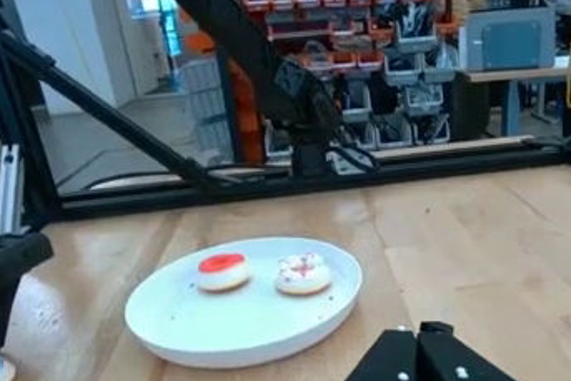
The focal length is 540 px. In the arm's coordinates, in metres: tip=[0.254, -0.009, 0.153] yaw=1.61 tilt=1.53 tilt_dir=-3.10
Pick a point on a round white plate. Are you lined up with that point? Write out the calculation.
Round white plate: at (248, 325)
Spot straight below the gripper: below the picture
Gap right in the picture ≈ -0.117 m
Gap up in the picture ≈ 0.281 m
Picture right, in the arm's axes = (cos(yaw), sin(yaw)) = (cos(1.61), sin(1.61)) = (-0.039, 0.999)
Picture up, in the arm's axes = (-sin(yaw), cos(yaw)) = (-0.999, -0.039)
Move = gap right * picture right + gap up * picture up = -0.117 * (-0.039, 0.999) + 0.281 * (-0.999, -0.039) = (-0.276, -0.128) m
Goal = tip + move = (0.254, -0.009) + (-0.276, -0.128) = (-0.022, -0.137) m
Distance to move = sqrt((-0.276)^2 + (-0.128)^2) = 0.304 m
Lined up (within 0.02 m)? 0.304 >= 0.02, so no
